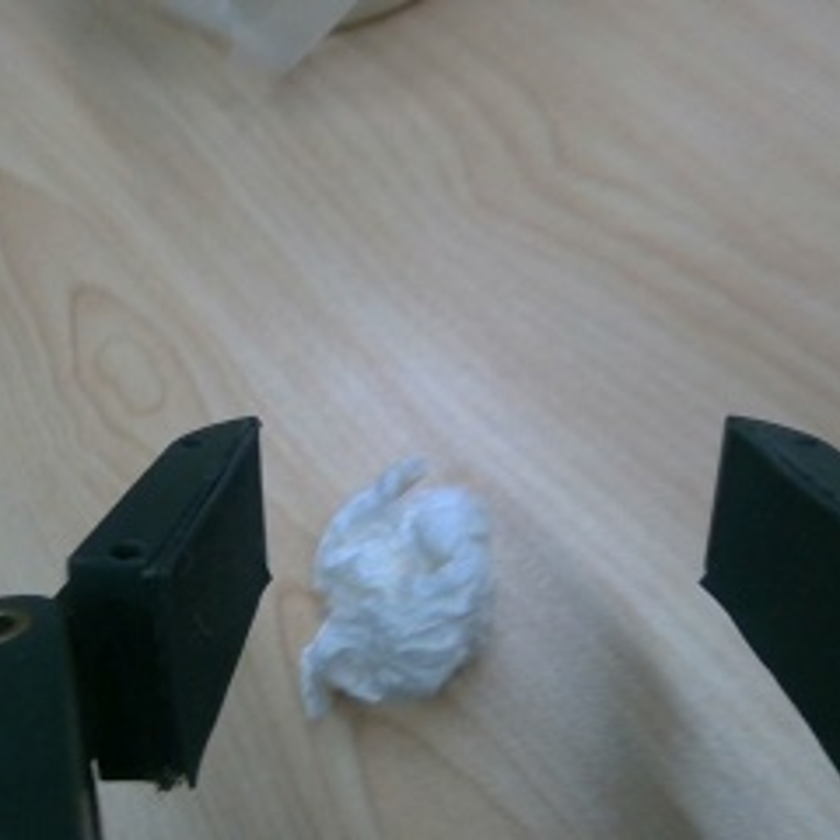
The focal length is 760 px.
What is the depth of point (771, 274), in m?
0.175
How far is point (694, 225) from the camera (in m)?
0.184
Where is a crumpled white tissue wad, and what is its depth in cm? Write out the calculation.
Location: (400, 589)
Edges: (395, 470), (395, 698)
Apparent size = 698 - 470 = 228 px
True size ≈ 4.4 cm
Distance = focal length · true size / apparent size = 760 · 4.4 / 228 = 14.7 cm
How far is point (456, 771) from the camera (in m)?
0.129
